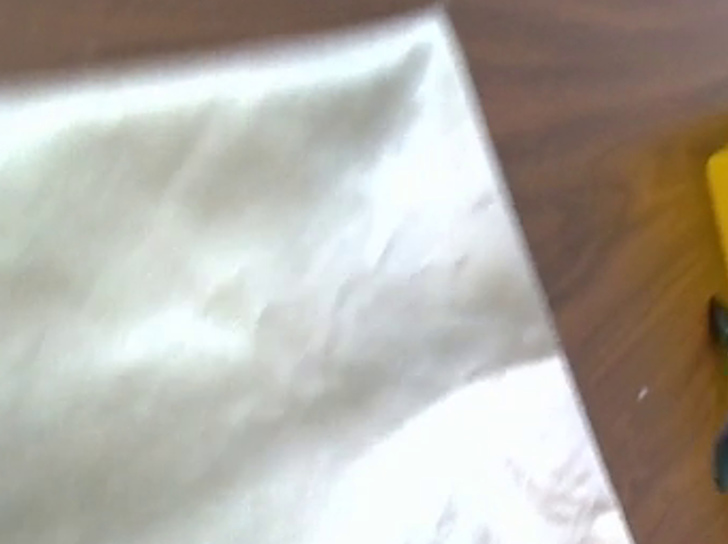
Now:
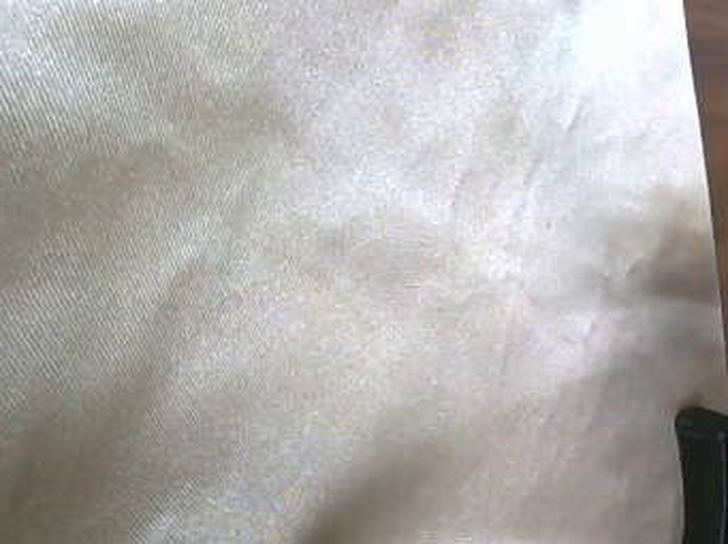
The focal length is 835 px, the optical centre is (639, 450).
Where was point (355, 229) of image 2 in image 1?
[150, 367]
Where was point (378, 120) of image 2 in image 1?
[160, 272]
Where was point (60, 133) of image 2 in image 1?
out of view
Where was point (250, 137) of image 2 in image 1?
[26, 314]
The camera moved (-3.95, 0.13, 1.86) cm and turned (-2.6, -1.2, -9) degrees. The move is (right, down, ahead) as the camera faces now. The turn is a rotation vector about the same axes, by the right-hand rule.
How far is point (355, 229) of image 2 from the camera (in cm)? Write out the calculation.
Same point in image 1: (150, 367)
Lens distortion: small
Without the rotation = (150, 367) rotated by (2.6, 1.2, 9) degrees = (191, 256)
Shift in x = 191 − 355 = -164 px
Pixels from centre = 191 − 639 = -448 px
Depth = (focal length × move right − pixels from centre × move ahead) / shift = (835 × (-3.95) − (-448) × 1.86) / (-164) = (-3298.25 − (-833.28)) / (-164) = -2464.97 / (-164) = 15.0 cm
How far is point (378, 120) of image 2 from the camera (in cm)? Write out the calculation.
Same point in image 1: (160, 272)
Lens distortion: small
Without the rotation = (160, 272) rotated by (2.6, 1.2, 9) degrees = (214, 163)
Shift in x = 214 − 378 = -164 px
Pixels from centre = 214 − 639 = -425 px
Depth = (focal length × move right − pixels from centre × move ahead) / shift = (835 × (-3.95) − (-425) × 1.86) / (-164) = (-3298.25 − (-790.5)) / (-164) = -2507.75 / (-164) = 15.3 cm
